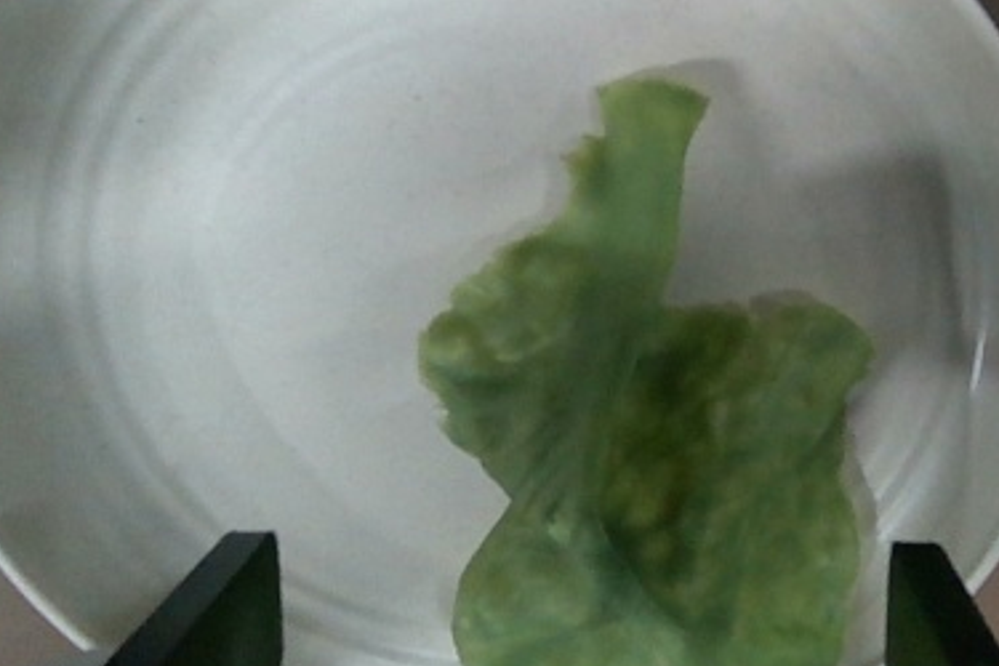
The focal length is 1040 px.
Of the two sideways gaps around the round beige ceramic plate at (193, 163), is the gap to the left border the larger one?
[A] yes [B] no

B

Scanning this image right to left, as in Arabic, would you reach the round beige ceramic plate at (193, 163) after or before the centre?
[A] after [B] before

A

